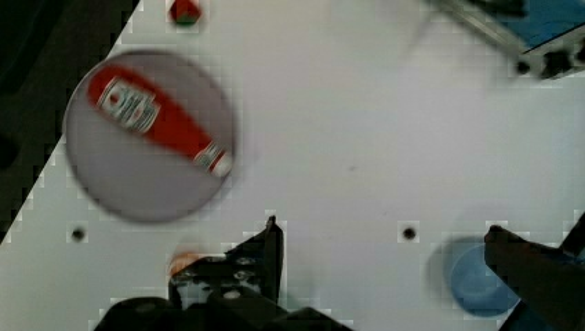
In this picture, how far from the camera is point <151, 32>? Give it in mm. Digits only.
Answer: 611
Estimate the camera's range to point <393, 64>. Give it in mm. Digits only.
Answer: 638
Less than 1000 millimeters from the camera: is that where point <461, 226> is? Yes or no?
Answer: Yes.
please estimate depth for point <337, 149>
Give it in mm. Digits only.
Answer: 630
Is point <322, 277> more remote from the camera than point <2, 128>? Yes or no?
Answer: No.
